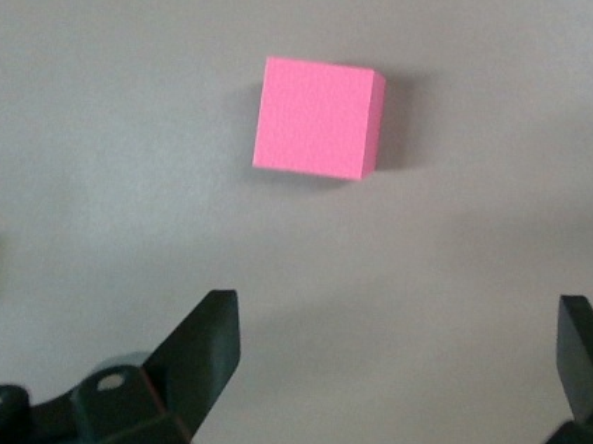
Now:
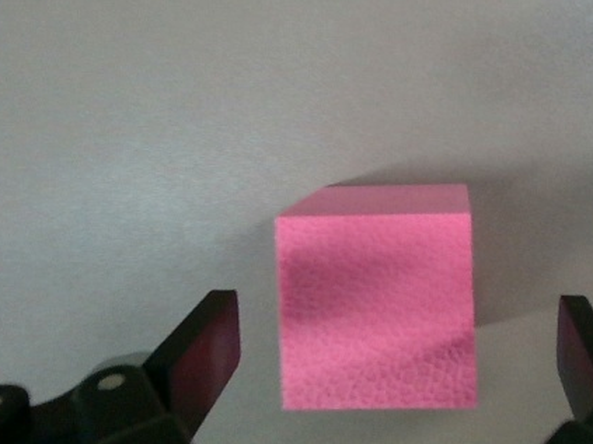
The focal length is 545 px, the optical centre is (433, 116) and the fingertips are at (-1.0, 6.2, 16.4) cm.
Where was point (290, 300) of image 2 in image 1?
[267, 104]
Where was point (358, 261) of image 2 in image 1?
[308, 89]
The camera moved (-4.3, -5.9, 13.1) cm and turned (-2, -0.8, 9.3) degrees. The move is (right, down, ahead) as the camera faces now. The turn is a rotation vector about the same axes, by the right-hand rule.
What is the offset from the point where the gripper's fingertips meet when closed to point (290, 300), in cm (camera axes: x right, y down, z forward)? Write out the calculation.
In image 1: (267, 104)
Lens distortion: small
Corrected for the turn = (267, 104) rotated by (2, 0.8, -9.3) degrees = (274, 111)
Shift in y = 111 - 300 = -189 px
Pixels from centre = 111 - 116 = -5 px
Depth = (focal length * move down - pixels from centre * move ahead) / shift = (545 * (-5.9) - (-5) * 13.1) / (-189) = (-3215.5 - (-65.5)) / (-189) = -3150 / (-189) = 16.7 cm
Right of the camera = (x - centre x) * depth / focal length = (290 - 433) * 16.7 / 545 = -4.4 cm
Down from the camera = (y - centre y) * depth / focal length = (300 - 116) * 16.7 / 545 = 5.6 cm
From the fingertips = (right, down, depth) - fingertips = (-4.4, 5.6, 16.7) - (-1.0, 6.2, 16.4) = (-3.4, -0.6, 0.3) cm
Between the fingers? maybe
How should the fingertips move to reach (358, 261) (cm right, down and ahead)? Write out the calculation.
In image 1: (308, 89)
Lens distortion: small
Corrected for the turn = (308, 89) rotated by (2, 0.8, -9.3) degrees = (311, 90)
Shift in y = 90 - 261 = -171 px
Pixels from centre = 90 - 116 = -26 px
Depth = (focal length * move down - pixels from centre * move ahead) / shift = (545 * (-5.9) - (-26) * 13.1) / (-171) = (-3215.5 - (-340.6)) / (-171) = -2874.9 / (-171) = 16.8 cm
Right of the camera = (x - centre x) * depth / focal length = (358 - 433) * 16.8 / 545 = -2.3 cm
Down from the camera = (y - centre y) * depth / focal length = (261 - 116) * 16.8 / 545 = 4.5 cm
From the fingertips = (right, down, depth) - fingertips = (-2.3, 4.5, 16.8) - (-1.0, 6.2, 16.4) = (-1.3, -1.7, 0.4) cm
Between the fingers? maybe
